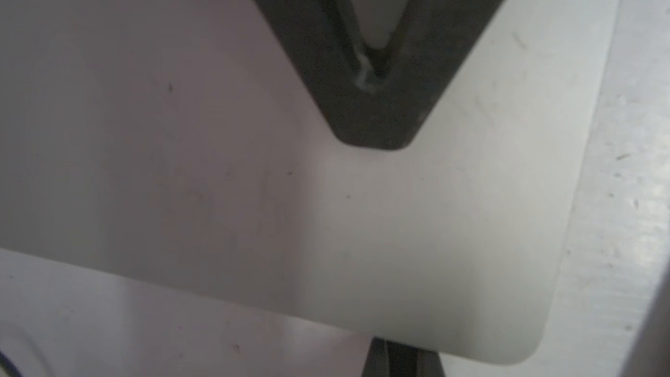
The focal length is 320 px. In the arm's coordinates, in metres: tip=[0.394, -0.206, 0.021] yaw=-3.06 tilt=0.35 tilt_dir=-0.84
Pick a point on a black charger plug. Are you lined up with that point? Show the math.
Black charger plug: at (400, 367)
Going straight down, the gripper lands at: (381, 331)
Error right in the image ≈ 0.006 m
Error up in the image ≈ -0.007 m
Image right, in the arm's axes = (cos(yaw), sin(yaw)) = (cos(-3.06), sin(-3.06)) = (-0.997, -0.082)
Image up, in the arm's axes = (-sin(yaw), cos(yaw)) = (0.082, -0.997)
Move = error right × image right + error up × image up = 0.006 × (-0.997, -0.082) + (-0.007) × (0.082, -0.997) = (-0.007, 0.006) m
New position = tip + move = (0.394, -0.206) + (-0.007, 0.006) = (0.387, -0.200) m
Length of the move = √((-0.007)² + 0.006²) = 0.009 m
Lined up (within 0.02 m)? 0.009 < 0.02, so yes
